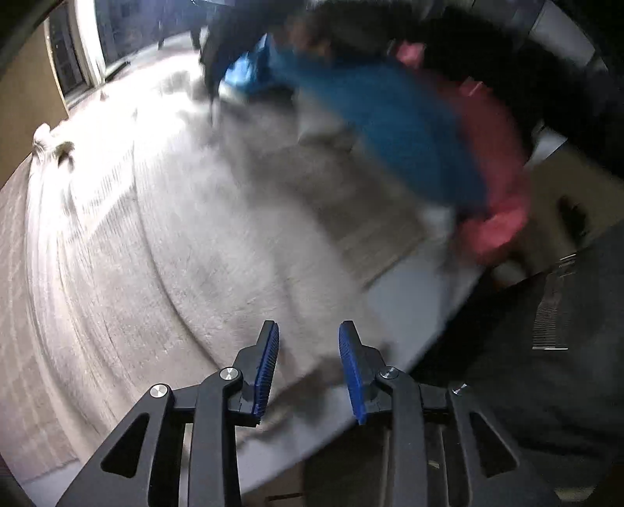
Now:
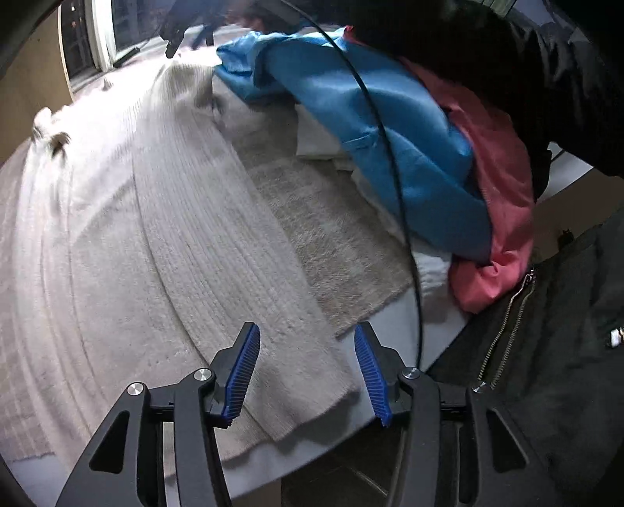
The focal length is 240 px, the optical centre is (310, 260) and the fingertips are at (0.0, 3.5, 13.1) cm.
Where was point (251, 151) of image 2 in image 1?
[255, 139]
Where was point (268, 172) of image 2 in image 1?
[276, 154]
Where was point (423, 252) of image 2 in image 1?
[429, 209]
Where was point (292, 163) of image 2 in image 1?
[296, 144]
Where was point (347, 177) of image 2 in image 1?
[346, 155]
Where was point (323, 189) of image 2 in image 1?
[328, 164]
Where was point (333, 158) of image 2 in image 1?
[334, 136]
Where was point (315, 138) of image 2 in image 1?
[315, 121]
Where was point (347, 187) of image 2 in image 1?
[347, 162]
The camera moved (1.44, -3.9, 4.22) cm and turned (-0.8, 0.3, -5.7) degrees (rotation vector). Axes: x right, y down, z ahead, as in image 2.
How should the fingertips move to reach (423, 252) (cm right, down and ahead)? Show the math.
Match in image 1: (429, 209)
Lens distortion: too large to triangulate
Estimated depth ≈ 14.6 cm
Right of the camera ≈ 7.5 cm
Down from the camera ≈ -0.5 cm
From the fingertips = (right, down, depth) − fingertips = (7.5, -0.5, 14.6) − (0.0, 3.5, 13.1) = (7.5, -4.0, 1.5) cm
Between the fingers? no
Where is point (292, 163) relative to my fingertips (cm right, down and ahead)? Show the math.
Match in image 1: (296, 144)
Lens distortion: too large to triangulate
Estimated depth ≈ 16.4 cm
Right of the camera ≈ -1.3 cm
Down from the camera ≈ -7.1 cm
From the fingertips = (right, down, depth) − fingertips = (-1.3, -7.1, 16.4) − (0.0, 3.5, 13.1) = (-1.3, -10.6, 3.3) cm
Between the fingers? no
